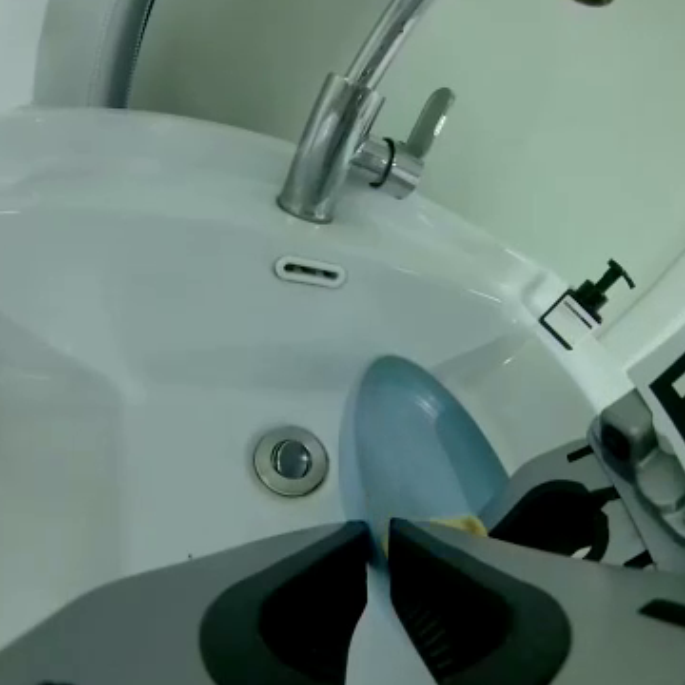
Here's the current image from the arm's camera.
**Question:** Jaw opening for the drain?
**Answer:** About 60 mm.

**Question:** Which of these is closer to the viewer: the drain or the chrome faucet?
**Answer:** It looks like the chrome faucet is nearer.

